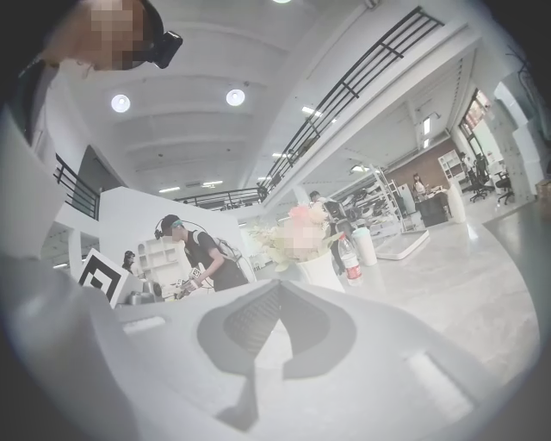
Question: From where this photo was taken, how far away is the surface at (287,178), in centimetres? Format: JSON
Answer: {"estimate_cm": 408}

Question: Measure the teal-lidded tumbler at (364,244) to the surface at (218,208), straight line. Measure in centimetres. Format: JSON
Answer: {"estimate_cm": 621}

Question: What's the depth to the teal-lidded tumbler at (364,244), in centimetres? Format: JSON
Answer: {"estimate_cm": 57}

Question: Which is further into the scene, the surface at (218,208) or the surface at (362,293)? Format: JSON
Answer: {"estimate": "surface at (218,208)"}

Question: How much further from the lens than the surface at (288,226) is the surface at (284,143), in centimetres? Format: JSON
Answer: {"estimate_cm": 629}

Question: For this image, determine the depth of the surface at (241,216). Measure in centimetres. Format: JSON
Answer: {"estimate_cm": 508}

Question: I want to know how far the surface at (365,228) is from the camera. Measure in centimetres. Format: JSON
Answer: {"estimate_cm": 60}

